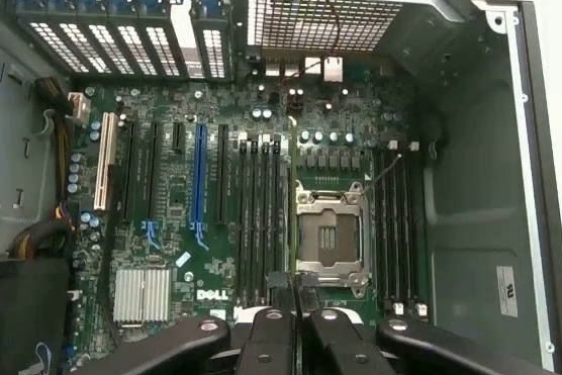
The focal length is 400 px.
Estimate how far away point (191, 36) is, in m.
0.30
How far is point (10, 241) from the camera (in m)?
0.28
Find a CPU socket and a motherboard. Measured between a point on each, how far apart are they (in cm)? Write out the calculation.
CPU socket: at (334, 250), depth: about 35.5 cm
Motherboard: at (251, 179), depth: about 36.3 cm
Difference across the image: about 9.7 cm
Depth difference = 36.3 - 35.5 = 0.8 cm
Straight-line distance = sqrt(difference across the image^2 + depth difference^2) = sqrt(9.7^2 + 0.8^2) = 9.7 cm
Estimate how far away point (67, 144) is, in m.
0.34
